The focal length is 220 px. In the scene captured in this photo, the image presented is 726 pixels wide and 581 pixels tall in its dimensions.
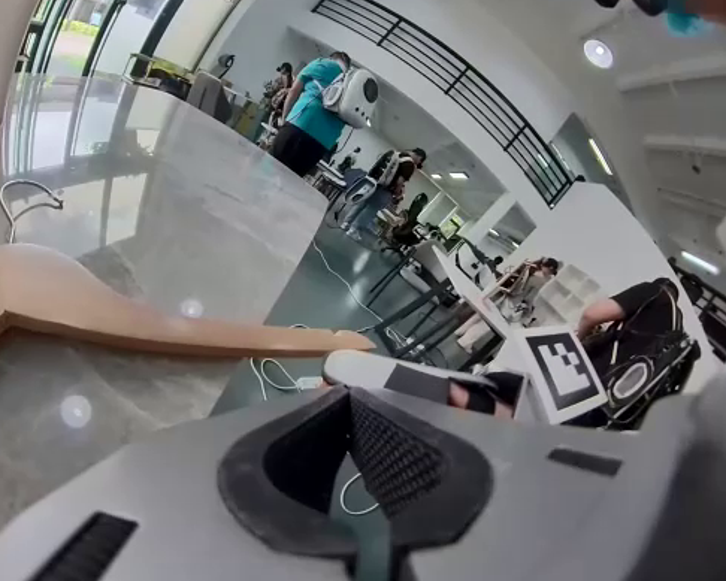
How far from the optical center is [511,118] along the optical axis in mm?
3192

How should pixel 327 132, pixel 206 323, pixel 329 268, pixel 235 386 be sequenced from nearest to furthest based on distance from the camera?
pixel 206 323, pixel 235 386, pixel 327 132, pixel 329 268

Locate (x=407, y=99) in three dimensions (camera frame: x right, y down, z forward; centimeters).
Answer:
(85.1, -335.2, 320.9)

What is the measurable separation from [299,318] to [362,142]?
5.71 metres

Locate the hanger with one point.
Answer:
[135, 329]

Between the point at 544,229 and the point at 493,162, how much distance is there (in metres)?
1.70

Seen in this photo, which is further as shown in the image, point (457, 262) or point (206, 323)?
point (457, 262)

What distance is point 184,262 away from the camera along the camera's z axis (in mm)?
133

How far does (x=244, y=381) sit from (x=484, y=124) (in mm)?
5003

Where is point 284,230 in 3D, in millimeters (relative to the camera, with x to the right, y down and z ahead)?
(-99, -76, 268)

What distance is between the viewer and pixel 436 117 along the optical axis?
127.44 inches

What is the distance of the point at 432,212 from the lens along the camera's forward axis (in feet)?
18.39

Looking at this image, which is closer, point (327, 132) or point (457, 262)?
point (327, 132)

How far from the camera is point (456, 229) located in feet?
18.48

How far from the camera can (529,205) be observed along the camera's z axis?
3824mm

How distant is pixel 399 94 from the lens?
10.677 feet

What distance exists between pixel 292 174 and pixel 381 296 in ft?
6.38

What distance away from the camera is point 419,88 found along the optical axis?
3022mm
